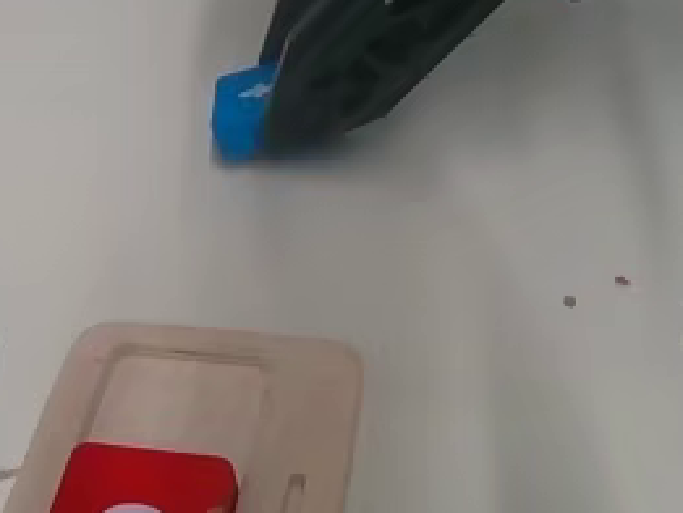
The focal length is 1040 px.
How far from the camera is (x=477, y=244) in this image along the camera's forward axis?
9.11 inches

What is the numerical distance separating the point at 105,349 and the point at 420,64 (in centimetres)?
9.7

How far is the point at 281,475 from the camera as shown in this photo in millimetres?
184

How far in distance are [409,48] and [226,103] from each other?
46mm

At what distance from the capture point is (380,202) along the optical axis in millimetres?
241

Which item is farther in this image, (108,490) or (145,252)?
(145,252)

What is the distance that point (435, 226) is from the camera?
0.772 feet

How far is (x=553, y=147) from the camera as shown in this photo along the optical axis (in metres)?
0.253

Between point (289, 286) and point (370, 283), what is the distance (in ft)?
0.058

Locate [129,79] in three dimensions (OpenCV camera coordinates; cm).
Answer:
(-5.8, -4.8, 27.7)

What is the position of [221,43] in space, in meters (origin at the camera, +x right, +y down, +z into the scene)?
(-0.034, -0.060, 0.287)

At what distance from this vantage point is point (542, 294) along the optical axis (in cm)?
22.2

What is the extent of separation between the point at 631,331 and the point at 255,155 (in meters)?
0.097

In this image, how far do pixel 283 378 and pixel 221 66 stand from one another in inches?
4.34

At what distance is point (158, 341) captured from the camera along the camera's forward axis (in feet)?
0.681

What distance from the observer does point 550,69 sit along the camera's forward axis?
0.902 ft

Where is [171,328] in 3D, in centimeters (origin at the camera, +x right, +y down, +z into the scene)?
(-3.5, 1.5, 21.1)

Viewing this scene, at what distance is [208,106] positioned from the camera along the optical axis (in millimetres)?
266

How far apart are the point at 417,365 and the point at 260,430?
3.7 centimetres
